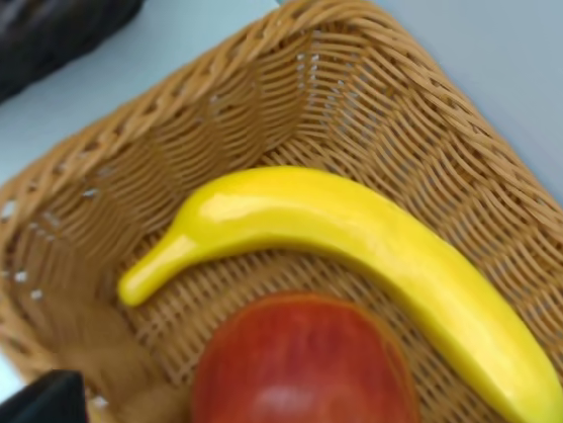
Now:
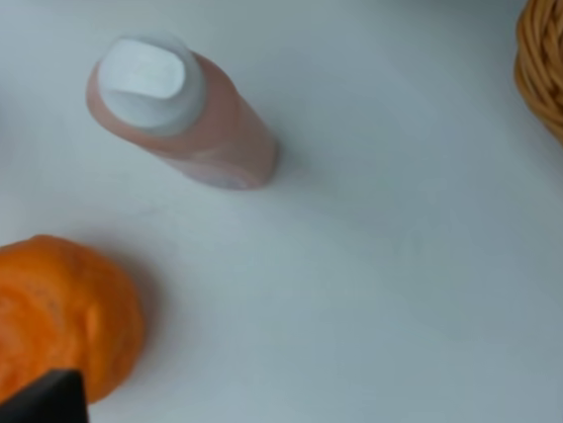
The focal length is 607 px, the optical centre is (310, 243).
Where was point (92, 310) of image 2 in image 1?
out of view
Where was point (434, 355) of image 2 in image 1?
out of view
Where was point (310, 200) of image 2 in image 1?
out of view
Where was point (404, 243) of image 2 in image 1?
out of view
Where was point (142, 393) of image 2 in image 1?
out of view
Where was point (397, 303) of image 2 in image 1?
out of view
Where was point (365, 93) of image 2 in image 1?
out of view
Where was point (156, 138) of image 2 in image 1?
out of view
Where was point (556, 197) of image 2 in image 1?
hidden
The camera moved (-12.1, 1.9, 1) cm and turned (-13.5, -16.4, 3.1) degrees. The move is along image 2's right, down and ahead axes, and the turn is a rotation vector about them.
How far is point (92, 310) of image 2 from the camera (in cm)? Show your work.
Match in image 1: out of view, so can't triangulate
Estimated depth ≈ 22.3 cm
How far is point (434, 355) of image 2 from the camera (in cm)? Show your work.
Match in image 1: out of view, so can't triangulate
Estimated depth ≈ 26.6 cm
